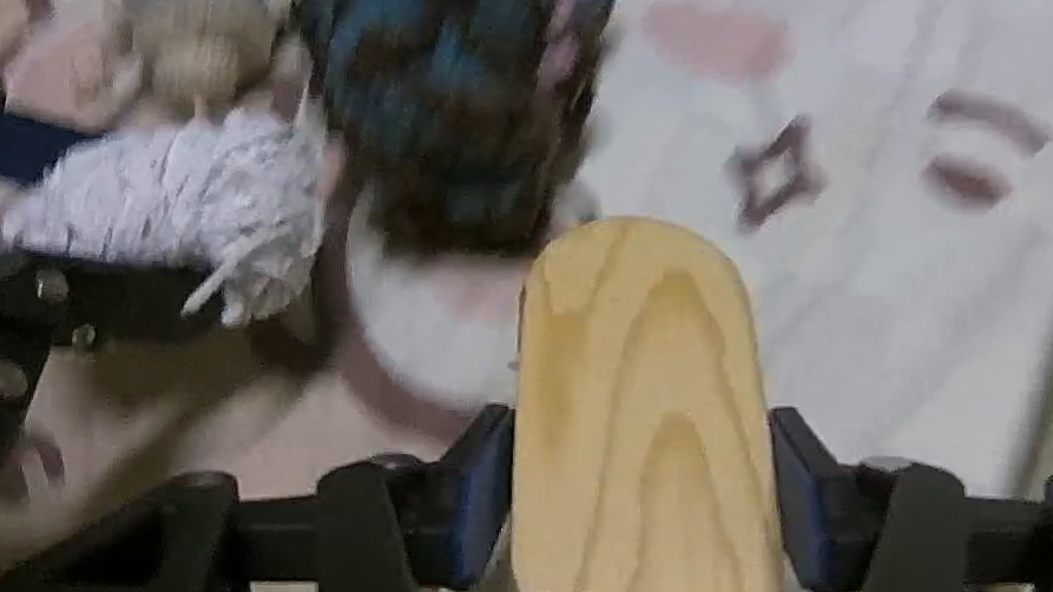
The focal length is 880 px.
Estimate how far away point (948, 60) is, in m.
0.250
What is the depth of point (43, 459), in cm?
18.4
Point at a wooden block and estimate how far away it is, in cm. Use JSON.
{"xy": [644, 515], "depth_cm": 10.8}
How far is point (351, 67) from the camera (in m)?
0.197
